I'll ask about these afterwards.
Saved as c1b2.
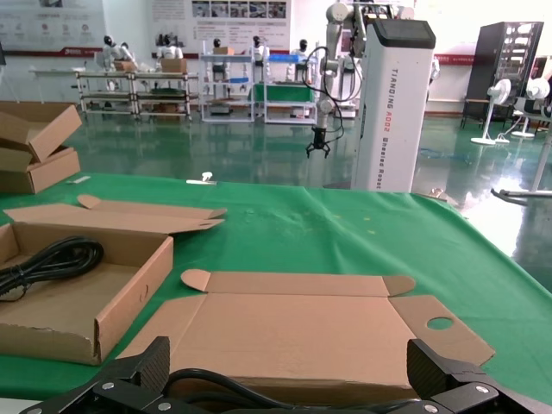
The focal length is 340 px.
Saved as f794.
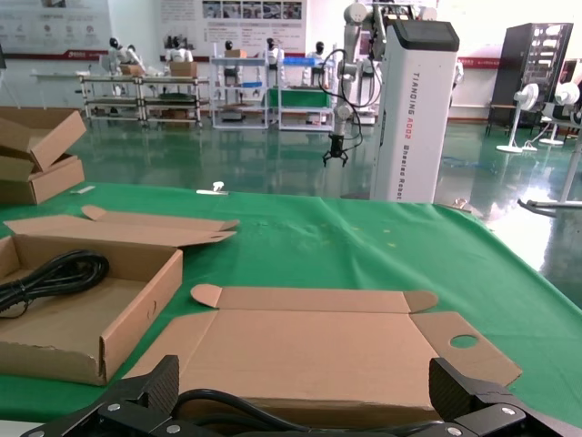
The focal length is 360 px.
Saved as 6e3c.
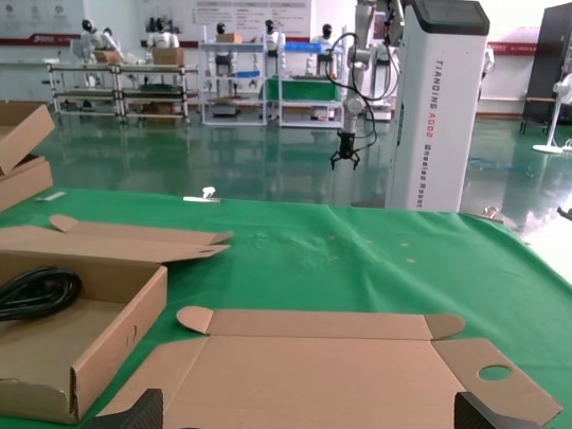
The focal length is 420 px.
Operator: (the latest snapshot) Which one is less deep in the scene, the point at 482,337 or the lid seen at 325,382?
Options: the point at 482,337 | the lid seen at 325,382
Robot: the lid seen at 325,382
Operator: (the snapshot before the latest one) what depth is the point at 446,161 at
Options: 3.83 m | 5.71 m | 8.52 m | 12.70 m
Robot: 3.83 m
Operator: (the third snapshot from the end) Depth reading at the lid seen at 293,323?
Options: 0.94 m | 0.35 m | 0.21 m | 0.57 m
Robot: 0.35 m
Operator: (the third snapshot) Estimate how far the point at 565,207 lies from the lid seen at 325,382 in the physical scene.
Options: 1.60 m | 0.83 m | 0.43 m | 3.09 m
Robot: 3.09 m
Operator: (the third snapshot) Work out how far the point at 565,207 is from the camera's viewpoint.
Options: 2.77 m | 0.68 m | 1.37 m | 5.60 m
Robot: 2.77 m
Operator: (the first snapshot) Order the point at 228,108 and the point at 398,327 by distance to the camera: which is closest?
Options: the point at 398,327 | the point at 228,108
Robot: the point at 398,327
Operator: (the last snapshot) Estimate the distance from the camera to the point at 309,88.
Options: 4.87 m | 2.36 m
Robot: 4.87 m
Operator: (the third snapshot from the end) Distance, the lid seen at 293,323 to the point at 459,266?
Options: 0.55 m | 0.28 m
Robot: 0.28 m
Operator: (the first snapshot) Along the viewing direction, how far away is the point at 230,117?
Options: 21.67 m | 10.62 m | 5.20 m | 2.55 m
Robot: 5.20 m
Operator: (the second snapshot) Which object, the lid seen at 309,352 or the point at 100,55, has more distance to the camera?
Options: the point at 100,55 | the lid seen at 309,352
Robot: the point at 100,55
